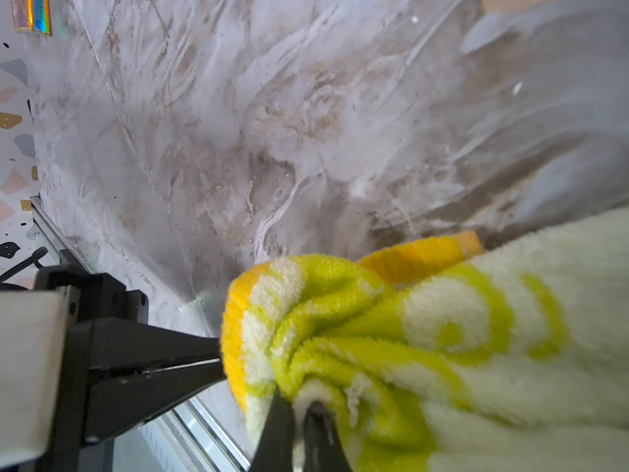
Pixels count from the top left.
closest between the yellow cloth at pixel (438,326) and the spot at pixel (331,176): yellow cloth at pixel (438,326)
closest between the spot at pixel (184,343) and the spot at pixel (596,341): spot at pixel (596,341)
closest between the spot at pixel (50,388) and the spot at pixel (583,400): spot at pixel (583,400)
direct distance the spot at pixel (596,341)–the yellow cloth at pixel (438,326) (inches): 1.3
